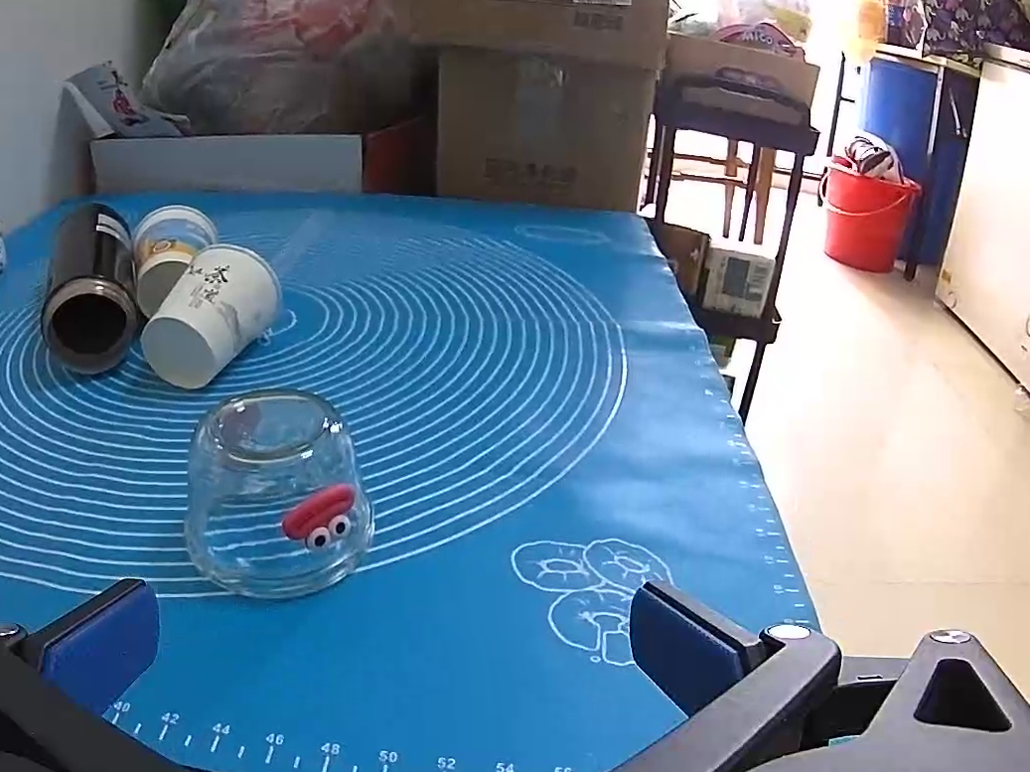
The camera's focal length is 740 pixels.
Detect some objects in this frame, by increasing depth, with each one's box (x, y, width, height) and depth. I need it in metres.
1. clear glass cup: [186, 390, 187, 208]; 0.278 m
2. white paper cup: [141, 244, 140, 145]; 0.431 m
3. black thermos bottle: [41, 203, 99, 171]; 0.446 m
4. white paper cup: [132, 205, 86, 112]; 0.499 m
5. cardboard box: [665, 34, 154, 88]; 0.740 m
6. cardboard box: [437, 48, 220, 163]; 0.787 m
7. cardboard box: [90, 115, 345, 80]; 0.840 m
8. cardboard box: [701, 238, 75, 80]; 0.847 m
9. cardboard box: [647, 218, 64, 86]; 0.865 m
10. blue barrel: [860, 56, 117, 209]; 1.844 m
11. red bucket: [824, 162, 97, 110]; 1.923 m

